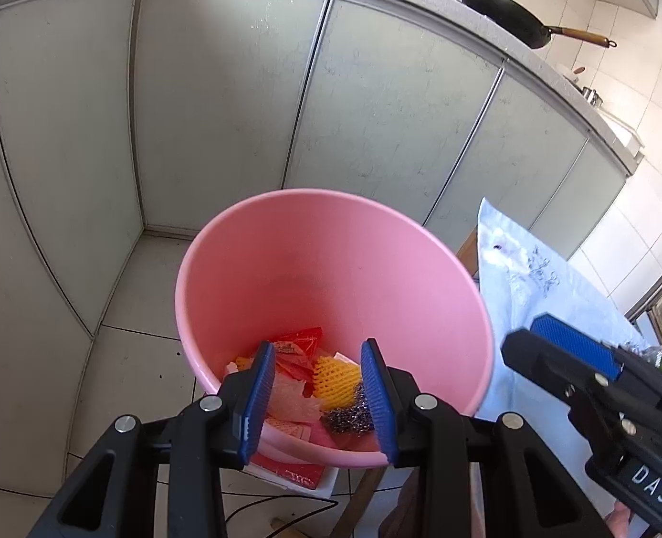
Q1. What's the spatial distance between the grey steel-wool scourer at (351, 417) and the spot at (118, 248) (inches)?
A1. 26.0 in

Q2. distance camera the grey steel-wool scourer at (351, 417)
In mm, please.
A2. 289 mm

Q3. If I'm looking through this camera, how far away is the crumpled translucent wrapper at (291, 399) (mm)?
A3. 268 mm

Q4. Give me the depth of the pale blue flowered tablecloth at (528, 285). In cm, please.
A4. 26.6 cm

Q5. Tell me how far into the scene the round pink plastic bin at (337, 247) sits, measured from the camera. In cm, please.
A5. 29.8 cm

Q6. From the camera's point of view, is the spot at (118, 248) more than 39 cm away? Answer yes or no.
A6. Yes

